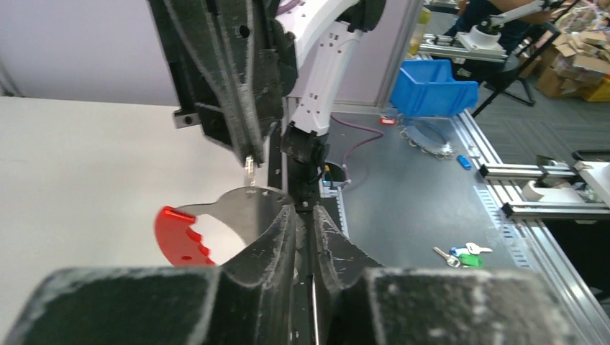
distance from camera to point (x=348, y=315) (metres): 0.04
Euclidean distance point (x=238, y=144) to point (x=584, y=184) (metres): 0.98
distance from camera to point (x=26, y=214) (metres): 0.57
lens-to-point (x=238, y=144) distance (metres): 0.15
